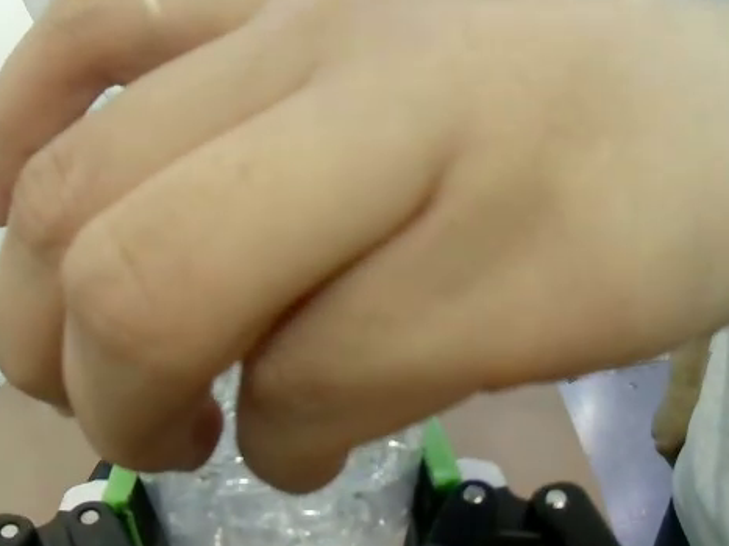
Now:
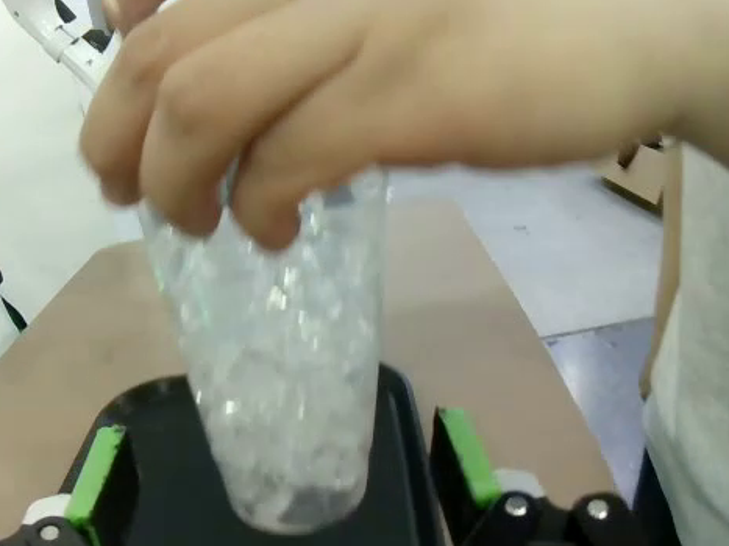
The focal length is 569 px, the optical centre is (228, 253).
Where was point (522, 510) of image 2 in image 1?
on the gripper
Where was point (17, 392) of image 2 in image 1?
[19, 423]
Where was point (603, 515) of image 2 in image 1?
on the gripper
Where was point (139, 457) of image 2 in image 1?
hidden
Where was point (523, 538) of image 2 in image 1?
on the gripper
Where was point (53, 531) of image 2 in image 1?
on the gripper
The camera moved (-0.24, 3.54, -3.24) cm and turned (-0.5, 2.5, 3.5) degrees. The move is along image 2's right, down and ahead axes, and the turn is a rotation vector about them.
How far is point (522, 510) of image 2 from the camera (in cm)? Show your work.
Same point in image 1: it moves with the camera, so can't triangulate
Depth by eye ~ 8.8 cm
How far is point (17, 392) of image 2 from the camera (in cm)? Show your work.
Same point in image 1: (19, 423)
Lens distortion: too large to triangulate
Depth by eye ~ 55.6 cm
